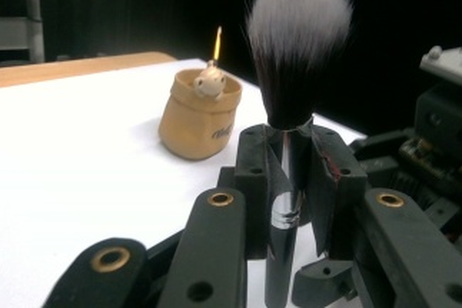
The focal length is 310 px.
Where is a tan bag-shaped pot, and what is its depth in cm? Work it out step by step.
Location: (198, 119)
Edge pixels: (166, 104), (231, 125)
Size in the image = sqrt((231 - 166)^2 + (125 - 104)^2) = 68 px
Real size ≈ 7.2 cm
Depth = focal length * real size / size in the image = 310 * 7.2 / 68 = 32.8 cm
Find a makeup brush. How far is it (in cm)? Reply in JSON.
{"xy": [299, 17], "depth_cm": 7.6}
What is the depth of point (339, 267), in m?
0.122
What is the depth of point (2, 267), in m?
0.189
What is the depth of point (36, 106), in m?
0.343
